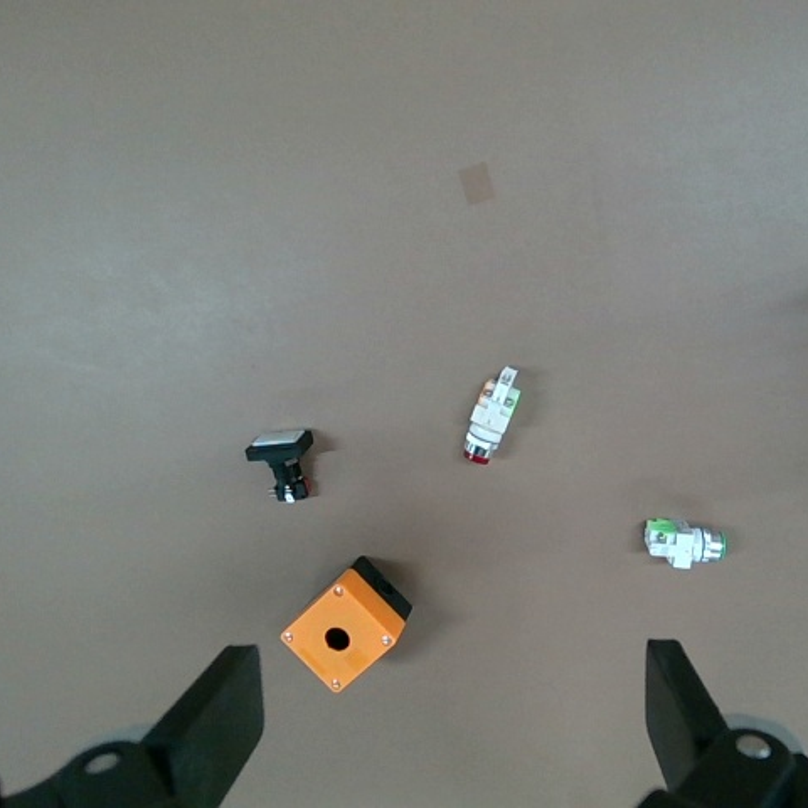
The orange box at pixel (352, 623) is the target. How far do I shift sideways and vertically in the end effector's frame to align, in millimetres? left by 114mm, then down by 151mm
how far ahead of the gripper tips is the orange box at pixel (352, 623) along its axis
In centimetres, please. 37.5cm
